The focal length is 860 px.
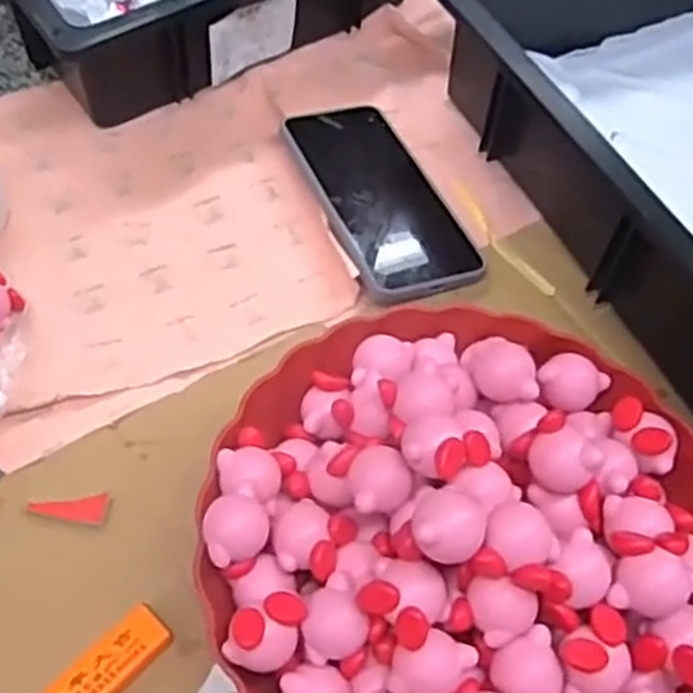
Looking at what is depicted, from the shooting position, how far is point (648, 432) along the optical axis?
423 millimetres

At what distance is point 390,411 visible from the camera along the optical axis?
1.363 feet

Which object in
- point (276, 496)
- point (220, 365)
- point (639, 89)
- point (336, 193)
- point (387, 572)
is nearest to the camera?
point (387, 572)

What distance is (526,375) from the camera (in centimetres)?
42.6

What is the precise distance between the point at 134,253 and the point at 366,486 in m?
0.25

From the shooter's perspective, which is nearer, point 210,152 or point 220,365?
point 220,365

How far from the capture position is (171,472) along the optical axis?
46.0cm

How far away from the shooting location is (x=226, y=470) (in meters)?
0.40

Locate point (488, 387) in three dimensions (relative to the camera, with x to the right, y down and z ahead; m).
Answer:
(0.070, 0.020, 0.432)

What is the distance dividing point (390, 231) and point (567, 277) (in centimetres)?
11.4

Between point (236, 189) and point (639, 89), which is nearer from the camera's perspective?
point (236, 189)

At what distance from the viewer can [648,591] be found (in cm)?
37.2

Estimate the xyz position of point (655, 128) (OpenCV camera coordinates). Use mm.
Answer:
(217, -154, 617)

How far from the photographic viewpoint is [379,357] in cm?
44.6

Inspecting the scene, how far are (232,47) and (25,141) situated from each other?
0.535 ft

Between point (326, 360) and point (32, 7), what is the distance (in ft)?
1.02

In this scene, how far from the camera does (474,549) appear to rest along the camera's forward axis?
0.35 metres

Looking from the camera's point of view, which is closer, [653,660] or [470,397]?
[653,660]

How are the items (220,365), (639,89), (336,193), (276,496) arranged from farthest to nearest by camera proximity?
(639,89), (336,193), (220,365), (276,496)

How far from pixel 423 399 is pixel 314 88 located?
31.4 centimetres

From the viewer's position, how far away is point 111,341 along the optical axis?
1.651ft

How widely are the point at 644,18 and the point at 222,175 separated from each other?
0.36 metres

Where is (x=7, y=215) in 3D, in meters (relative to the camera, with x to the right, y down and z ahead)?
(-0.227, -0.087, 0.557)
